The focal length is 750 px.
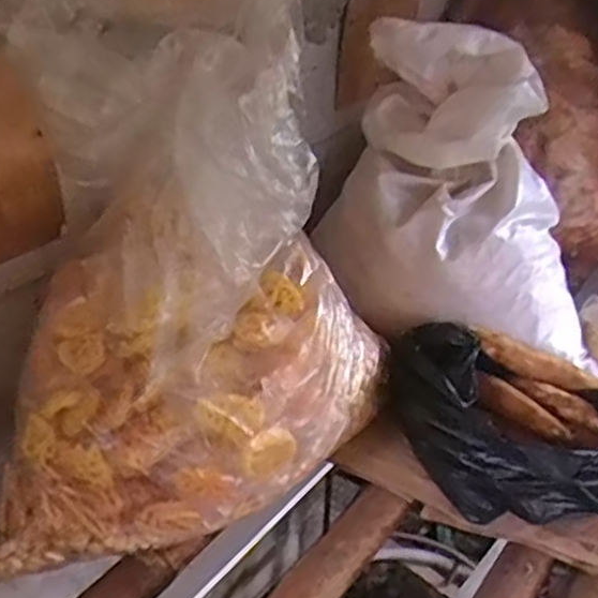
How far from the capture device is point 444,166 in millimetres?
994

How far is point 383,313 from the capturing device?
97.9 cm

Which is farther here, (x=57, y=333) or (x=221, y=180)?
(x=57, y=333)

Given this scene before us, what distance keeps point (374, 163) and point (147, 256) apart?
417 millimetres

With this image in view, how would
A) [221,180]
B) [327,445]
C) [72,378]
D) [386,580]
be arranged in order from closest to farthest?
1. [221,180]
2. [72,378]
3. [327,445]
4. [386,580]

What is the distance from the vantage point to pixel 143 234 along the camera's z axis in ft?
2.323

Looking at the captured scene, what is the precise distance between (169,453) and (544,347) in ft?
1.716

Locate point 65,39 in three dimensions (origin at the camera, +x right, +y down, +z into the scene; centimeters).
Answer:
(-20.7, -23.1, 69.2)

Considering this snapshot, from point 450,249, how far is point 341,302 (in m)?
0.178

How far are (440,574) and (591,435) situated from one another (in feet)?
2.260

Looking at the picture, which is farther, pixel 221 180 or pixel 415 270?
pixel 415 270

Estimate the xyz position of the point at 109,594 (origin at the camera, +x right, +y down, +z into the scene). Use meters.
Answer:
(-0.183, 0.287, 0.742)

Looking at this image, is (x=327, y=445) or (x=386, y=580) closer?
(x=327, y=445)

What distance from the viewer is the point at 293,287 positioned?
0.760 m

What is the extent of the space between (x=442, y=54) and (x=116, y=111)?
0.467 meters

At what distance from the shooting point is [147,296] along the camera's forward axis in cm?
71.9

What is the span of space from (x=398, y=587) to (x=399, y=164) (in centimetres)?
119.5

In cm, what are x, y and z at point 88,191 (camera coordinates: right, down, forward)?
(-23.8, -12.2, 87.6)

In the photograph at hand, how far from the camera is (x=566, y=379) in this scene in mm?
935

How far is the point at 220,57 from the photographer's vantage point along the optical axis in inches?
25.34

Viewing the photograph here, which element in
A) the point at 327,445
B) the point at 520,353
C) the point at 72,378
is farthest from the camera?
the point at 520,353

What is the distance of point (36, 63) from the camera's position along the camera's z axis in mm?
686

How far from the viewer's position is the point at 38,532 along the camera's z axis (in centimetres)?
76.1
